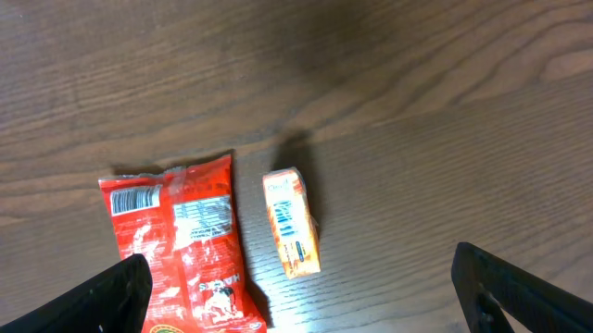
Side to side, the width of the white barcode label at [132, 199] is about 0.02 m.
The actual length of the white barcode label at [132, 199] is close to 0.04 m.
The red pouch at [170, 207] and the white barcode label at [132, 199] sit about 0.03 m from each other.
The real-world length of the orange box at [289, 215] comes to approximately 0.08 m.
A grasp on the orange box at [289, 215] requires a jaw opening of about 0.03 m.
